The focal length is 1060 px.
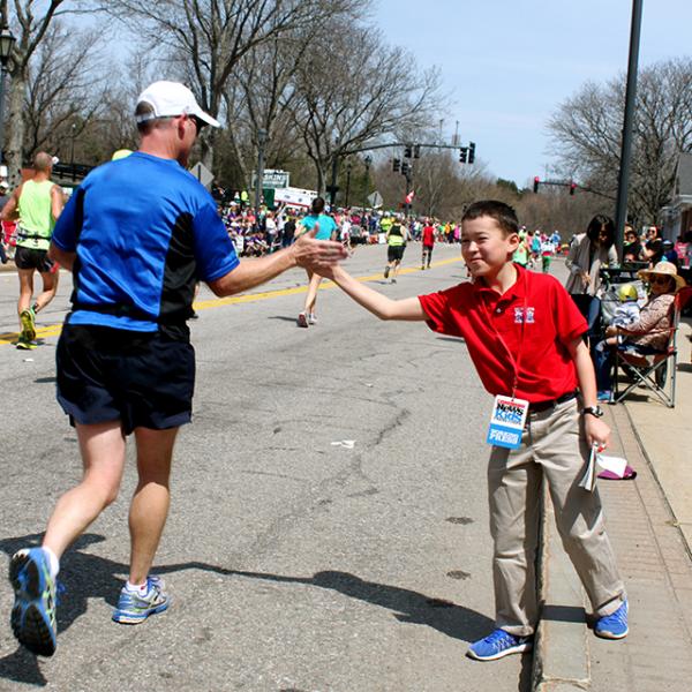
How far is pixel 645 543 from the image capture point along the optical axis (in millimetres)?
5586

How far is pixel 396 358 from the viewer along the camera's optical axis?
1288 cm

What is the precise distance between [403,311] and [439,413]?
17.4 feet

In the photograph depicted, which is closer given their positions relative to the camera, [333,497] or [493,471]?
[493,471]

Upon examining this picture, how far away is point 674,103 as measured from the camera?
228 ft

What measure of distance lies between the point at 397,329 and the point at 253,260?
12.0 meters

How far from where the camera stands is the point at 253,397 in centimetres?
935

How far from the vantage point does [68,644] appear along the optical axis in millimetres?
3947

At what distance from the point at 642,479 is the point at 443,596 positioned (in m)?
2.77

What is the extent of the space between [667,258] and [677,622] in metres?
17.1

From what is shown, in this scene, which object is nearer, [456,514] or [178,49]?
[456,514]

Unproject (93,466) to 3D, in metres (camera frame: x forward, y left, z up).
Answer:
(3.83, 0.91, -0.43)

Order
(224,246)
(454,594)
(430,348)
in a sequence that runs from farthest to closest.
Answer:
(430,348) → (454,594) → (224,246)

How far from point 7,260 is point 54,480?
63.6ft

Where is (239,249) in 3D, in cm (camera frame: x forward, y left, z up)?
(3616, 363, 328)

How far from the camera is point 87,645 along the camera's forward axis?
3945mm

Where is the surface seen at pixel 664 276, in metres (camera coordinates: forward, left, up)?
(10.37, -3.11, 0.68)

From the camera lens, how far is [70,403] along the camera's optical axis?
3834mm

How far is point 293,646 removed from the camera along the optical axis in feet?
13.4

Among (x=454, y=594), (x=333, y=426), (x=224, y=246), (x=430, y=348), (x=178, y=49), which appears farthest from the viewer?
(x=178, y=49)

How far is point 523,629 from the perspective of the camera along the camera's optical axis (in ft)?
13.9

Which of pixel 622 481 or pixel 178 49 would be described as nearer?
pixel 622 481

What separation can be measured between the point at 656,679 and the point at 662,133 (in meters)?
71.9
